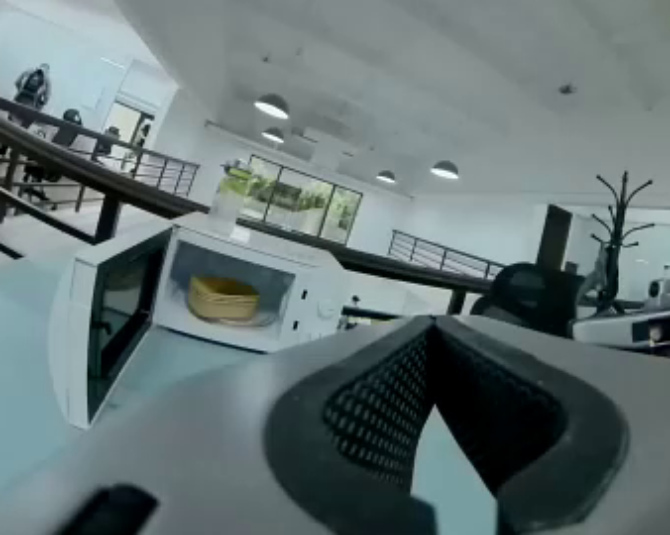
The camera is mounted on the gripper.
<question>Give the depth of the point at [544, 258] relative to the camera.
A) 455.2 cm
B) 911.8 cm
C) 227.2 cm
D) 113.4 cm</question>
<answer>A</answer>
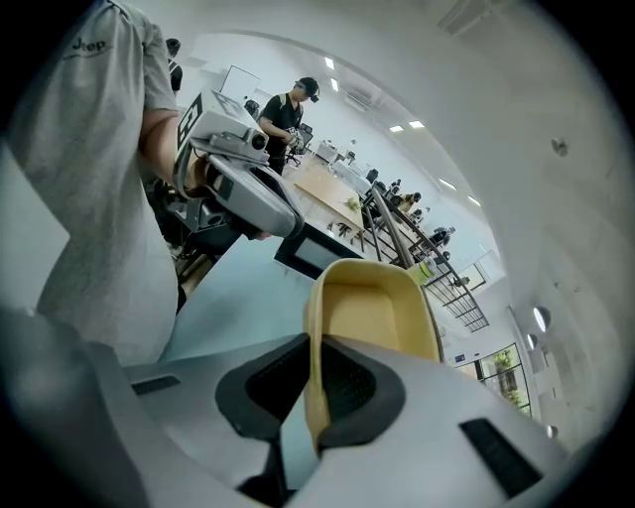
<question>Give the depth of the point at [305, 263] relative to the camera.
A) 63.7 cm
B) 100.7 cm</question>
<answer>A</answer>
